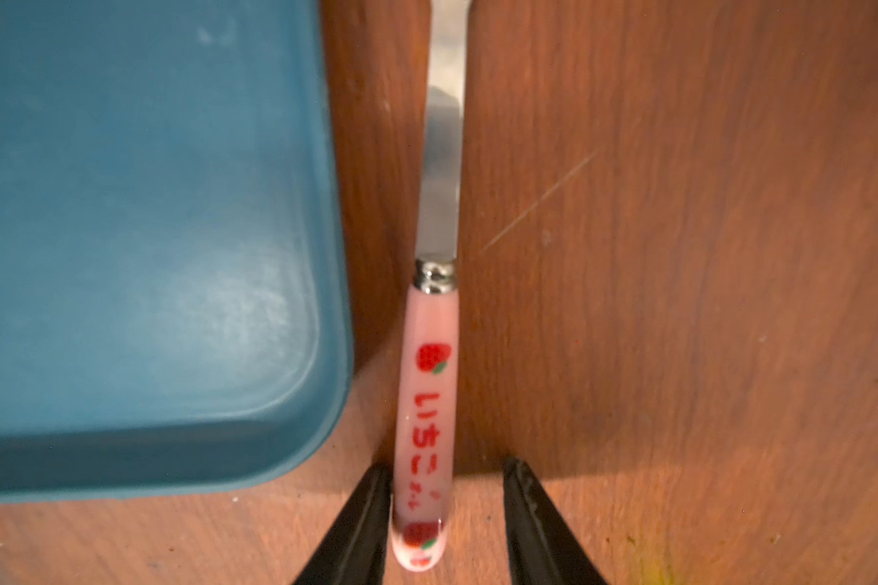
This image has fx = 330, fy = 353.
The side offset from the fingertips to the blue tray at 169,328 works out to 2in left.
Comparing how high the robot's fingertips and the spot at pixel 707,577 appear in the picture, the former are higher.
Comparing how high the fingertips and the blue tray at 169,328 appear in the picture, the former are lower.
